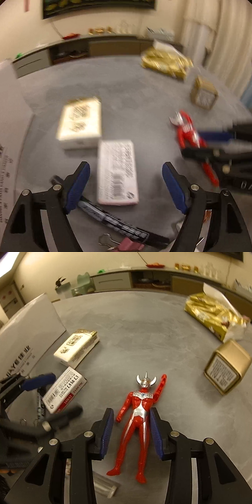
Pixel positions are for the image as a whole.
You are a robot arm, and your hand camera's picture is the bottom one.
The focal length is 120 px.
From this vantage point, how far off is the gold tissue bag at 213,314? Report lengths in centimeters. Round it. I'd estimate 17cm.
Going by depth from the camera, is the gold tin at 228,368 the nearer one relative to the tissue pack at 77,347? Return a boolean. true
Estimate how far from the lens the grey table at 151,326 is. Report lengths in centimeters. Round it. Looks like 21cm.
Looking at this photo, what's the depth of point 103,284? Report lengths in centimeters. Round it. Looks like 126cm.
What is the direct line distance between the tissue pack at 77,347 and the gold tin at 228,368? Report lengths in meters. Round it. roughly 0.21m
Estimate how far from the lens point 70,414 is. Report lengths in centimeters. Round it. Estimated at 12cm.
